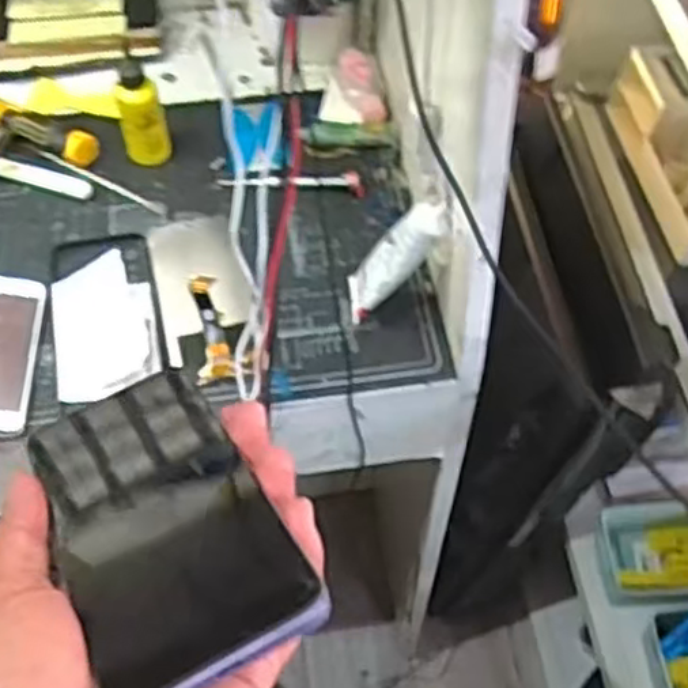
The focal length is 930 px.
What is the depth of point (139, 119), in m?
0.781
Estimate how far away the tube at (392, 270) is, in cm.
70.5
